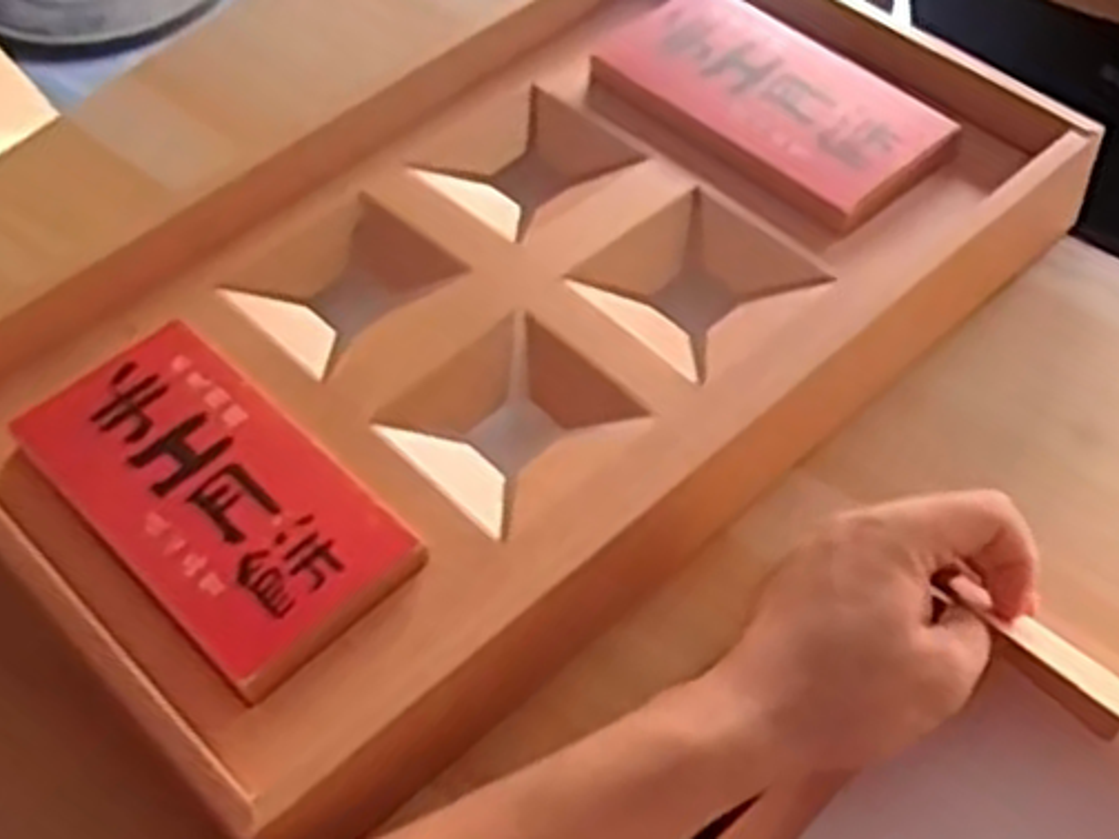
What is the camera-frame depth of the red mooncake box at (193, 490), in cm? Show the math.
Opposite edges: (97, 366), (341, 633)
Physical span across the view ≈ 14.2 cm
Apparent span = sqrt((341 - 97)^2 + (633 - 366)^2) = 362 px
Focal length ≈ 1400 px
Distance from the camera = focal length * physical span / apparent span = 1400 * 14.2 / 362 = 54.9 cm
